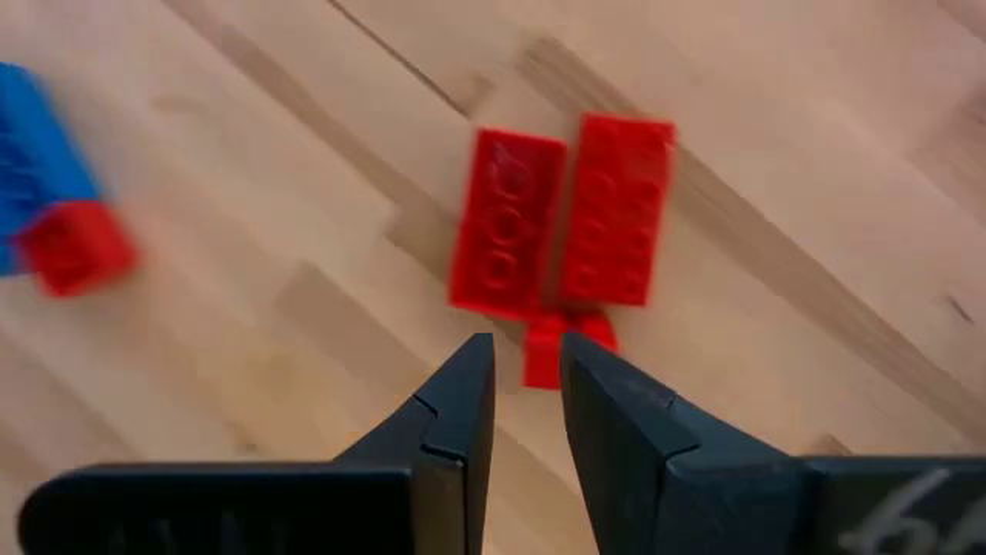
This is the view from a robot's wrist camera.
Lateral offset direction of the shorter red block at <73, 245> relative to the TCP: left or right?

left

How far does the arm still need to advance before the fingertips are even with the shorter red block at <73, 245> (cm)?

9.7 cm

